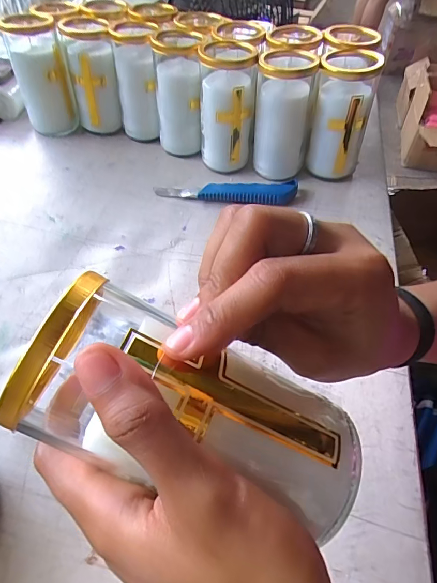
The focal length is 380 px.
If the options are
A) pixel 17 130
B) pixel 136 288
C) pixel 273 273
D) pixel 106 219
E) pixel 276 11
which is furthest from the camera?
pixel 276 11

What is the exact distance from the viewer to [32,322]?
0.355 m

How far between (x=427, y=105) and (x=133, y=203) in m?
1.822

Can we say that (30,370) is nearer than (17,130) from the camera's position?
Yes

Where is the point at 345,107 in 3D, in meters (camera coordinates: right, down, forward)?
(0.149, -0.216, 0.450)

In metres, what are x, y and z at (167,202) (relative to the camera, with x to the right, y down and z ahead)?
(-0.065, -0.113, 0.482)

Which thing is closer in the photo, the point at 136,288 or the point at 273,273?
the point at 273,273

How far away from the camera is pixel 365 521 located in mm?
252

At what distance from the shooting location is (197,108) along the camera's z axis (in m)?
0.493

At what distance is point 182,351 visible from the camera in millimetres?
137

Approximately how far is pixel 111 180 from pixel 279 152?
0.724 ft

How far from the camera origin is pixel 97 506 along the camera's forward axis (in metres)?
0.139

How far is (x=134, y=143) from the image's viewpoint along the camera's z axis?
56.8cm

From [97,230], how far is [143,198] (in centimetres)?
7.8

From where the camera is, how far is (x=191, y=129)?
20.35 inches

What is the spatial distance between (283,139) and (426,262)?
0.544 meters

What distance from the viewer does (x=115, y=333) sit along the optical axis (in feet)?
0.610

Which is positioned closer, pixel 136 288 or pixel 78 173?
pixel 136 288

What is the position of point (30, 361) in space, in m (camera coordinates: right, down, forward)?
(-0.070, 0.026, 0.143)

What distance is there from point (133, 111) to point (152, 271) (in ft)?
0.891

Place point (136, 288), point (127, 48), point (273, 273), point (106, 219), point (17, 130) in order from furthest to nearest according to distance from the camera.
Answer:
point (17, 130)
point (127, 48)
point (106, 219)
point (136, 288)
point (273, 273)

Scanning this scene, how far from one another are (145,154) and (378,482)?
1.603 feet

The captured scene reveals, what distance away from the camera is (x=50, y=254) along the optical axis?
1.356 feet
